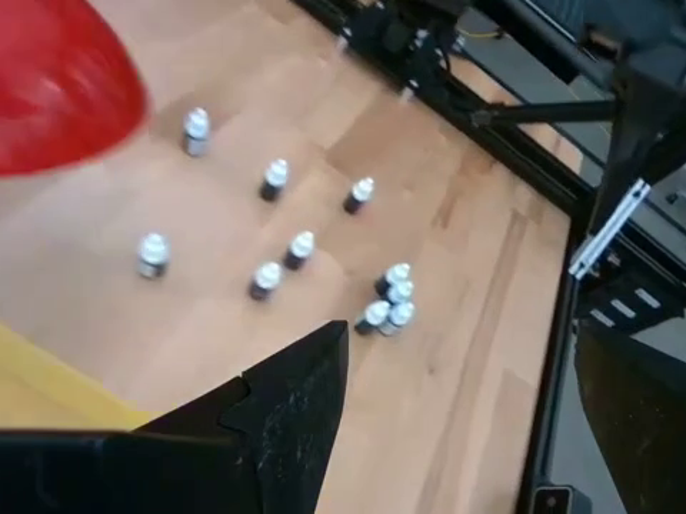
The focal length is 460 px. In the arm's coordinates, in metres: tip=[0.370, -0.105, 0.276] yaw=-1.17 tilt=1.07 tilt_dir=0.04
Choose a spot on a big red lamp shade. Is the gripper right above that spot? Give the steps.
Big red lamp shade: at (43, 86)
Where the gripper would land: (194, 496)
Error right in the image ≈ -0.129 m
Error up in the image ≈ 0.120 m
Image right, in the arm's axes = (cos(yaw), sin(yaw)) = (cos(-1.17), sin(-1.17)) = (0.390, -0.921)
Image up, in the arm's axes = (-sin(yaw), cos(yaw)) = (0.921, 0.390)
Move = error right × image right + error up × image up = -0.129 × (0.390, -0.921) + 0.120 × (0.921, 0.390) = (0.060, 0.166) m
Target = tip + move = (0.370, -0.105) + (0.060, 0.166) = (0.430, 0.061) m
Length of the move = √(0.060² + 0.166²) = 0.177 m
Lined up (within 0.02 m)? 0.177 ≥ 0.02, so no
